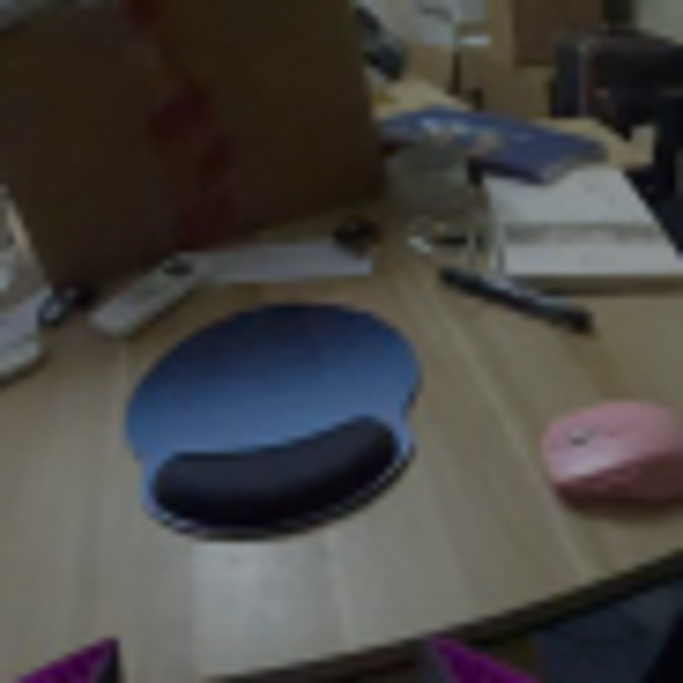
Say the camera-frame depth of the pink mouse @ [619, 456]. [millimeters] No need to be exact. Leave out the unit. 352
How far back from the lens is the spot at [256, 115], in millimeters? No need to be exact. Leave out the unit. 671
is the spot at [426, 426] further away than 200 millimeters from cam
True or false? True
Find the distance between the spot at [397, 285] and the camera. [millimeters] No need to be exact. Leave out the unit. 598
